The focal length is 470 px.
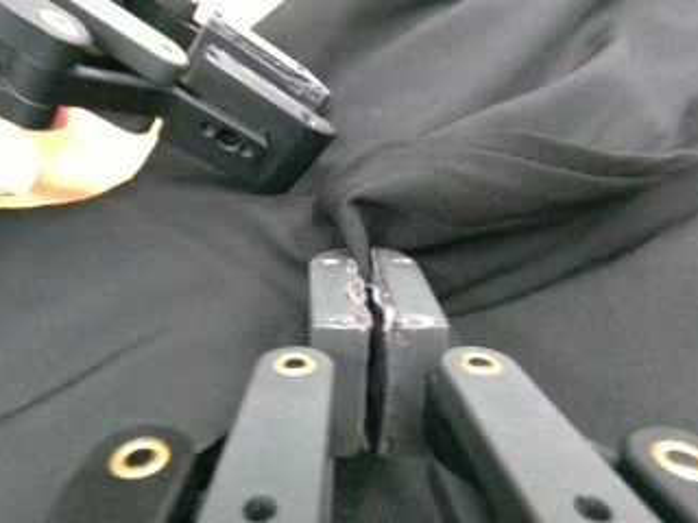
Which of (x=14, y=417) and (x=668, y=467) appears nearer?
(x=668, y=467)

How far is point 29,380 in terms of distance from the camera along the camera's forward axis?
0.342 feet

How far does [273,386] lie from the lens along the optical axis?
0.064m

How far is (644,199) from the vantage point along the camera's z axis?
0.123 meters

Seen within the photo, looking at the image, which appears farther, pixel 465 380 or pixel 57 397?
pixel 57 397

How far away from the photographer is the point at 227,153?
13.1cm

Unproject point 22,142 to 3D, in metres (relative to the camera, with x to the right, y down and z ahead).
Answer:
(-0.073, -0.027, 0.102)

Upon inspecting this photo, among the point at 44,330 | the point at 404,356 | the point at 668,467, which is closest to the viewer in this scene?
the point at 668,467

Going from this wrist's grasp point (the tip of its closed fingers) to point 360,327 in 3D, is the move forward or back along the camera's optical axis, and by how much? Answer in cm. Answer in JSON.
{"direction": "back", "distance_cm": 3.7}

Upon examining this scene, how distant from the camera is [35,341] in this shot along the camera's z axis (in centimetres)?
11.0

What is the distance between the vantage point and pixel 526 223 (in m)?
0.118

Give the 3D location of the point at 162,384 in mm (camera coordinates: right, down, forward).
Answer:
(-46, 30, 113)

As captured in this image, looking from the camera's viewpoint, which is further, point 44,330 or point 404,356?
point 44,330

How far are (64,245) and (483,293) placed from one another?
11.6 centimetres

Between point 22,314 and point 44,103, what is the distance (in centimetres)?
5.4

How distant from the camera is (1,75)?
0.093 m

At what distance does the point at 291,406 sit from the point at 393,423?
27mm

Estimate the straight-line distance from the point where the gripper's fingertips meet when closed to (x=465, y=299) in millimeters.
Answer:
30

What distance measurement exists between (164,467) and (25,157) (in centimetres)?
8.6

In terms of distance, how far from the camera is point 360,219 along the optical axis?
0.110 meters

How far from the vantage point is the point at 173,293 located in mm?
123

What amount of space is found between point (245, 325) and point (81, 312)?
0.041 m

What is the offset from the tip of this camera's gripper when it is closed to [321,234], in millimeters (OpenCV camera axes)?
(-10, -16, 23)

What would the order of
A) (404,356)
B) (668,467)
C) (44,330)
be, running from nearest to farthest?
(668,467) < (404,356) < (44,330)

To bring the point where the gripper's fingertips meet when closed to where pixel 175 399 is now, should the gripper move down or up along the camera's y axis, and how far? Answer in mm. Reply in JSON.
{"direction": "down", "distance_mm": 25}

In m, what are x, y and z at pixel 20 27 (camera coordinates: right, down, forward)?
(-0.063, -0.045, 0.086)

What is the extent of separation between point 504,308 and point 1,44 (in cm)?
12.8
